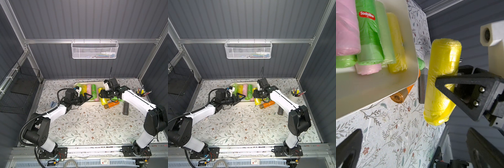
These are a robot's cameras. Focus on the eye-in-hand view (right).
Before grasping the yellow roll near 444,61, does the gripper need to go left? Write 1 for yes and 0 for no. 0
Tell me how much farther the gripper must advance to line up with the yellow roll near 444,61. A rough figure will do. 8 centimeters
